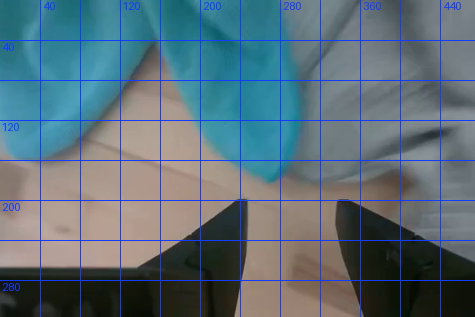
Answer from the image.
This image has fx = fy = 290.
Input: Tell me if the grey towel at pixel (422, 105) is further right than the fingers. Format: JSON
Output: {"value": true}
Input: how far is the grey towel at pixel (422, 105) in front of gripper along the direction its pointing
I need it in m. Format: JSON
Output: {"value_m": 0.05}
